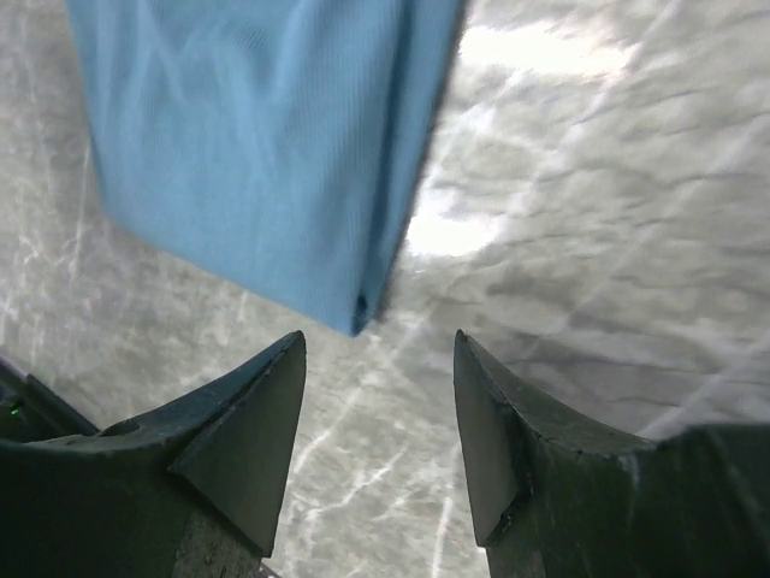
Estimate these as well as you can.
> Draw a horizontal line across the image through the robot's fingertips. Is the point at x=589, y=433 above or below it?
below
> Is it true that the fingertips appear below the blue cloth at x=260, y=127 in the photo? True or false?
true
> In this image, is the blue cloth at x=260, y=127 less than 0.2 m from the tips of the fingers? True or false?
true
